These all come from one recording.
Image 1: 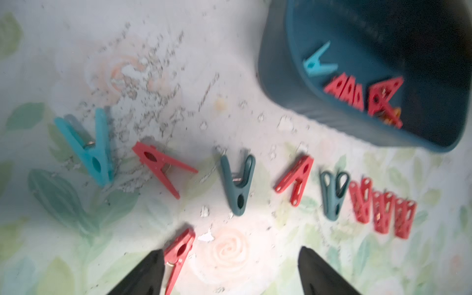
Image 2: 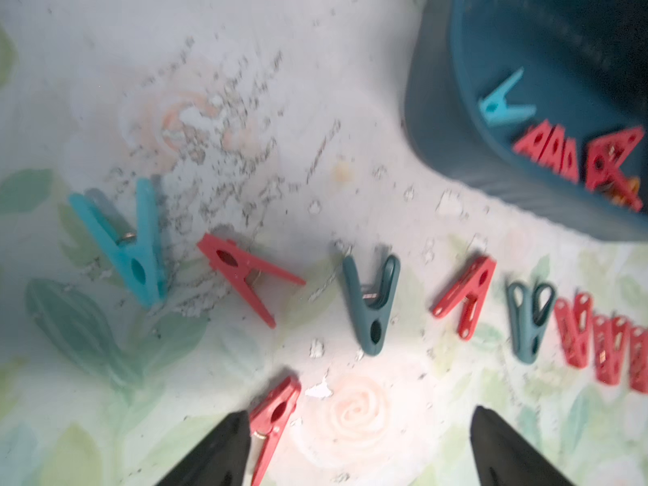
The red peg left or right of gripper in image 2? right
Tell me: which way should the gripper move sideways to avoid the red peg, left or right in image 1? left
